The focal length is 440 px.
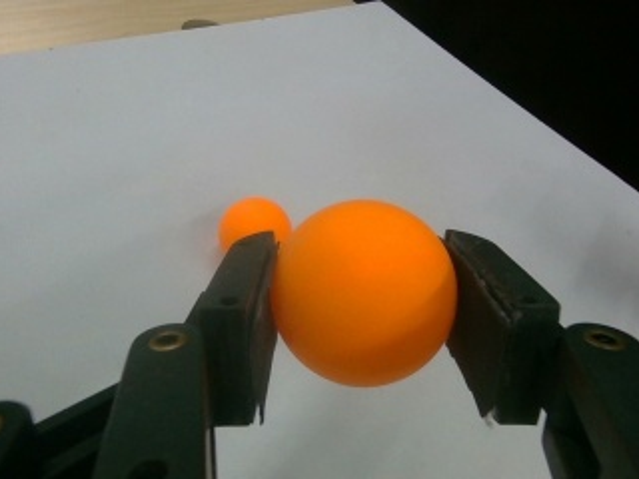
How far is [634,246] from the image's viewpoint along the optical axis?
393 millimetres

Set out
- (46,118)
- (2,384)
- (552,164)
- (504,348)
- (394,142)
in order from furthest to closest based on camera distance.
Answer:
(552,164) → (394,142) → (46,118) → (2,384) → (504,348)

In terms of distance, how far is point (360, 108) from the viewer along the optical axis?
15.22 inches

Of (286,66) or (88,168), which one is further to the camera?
(286,66)

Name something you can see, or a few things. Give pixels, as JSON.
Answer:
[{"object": "small ball", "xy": [256, 222]}]

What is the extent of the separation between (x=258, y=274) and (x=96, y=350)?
0.503ft

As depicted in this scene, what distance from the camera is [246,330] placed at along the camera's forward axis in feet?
0.228

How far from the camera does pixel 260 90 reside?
0.355 metres

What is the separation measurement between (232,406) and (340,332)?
0.022 m

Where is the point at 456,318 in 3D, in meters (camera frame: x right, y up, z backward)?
(0.027, -0.015, -0.084)

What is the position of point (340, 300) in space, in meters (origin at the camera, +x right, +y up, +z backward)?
(0.003, -0.010, -0.071)

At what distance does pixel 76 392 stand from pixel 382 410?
0.144 m

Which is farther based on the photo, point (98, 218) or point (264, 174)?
point (264, 174)

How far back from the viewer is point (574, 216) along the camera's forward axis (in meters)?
0.392

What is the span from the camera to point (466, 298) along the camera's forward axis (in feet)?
0.262

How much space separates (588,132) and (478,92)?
0.433 meters

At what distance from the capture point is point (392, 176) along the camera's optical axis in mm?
342

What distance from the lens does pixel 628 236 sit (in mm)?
400
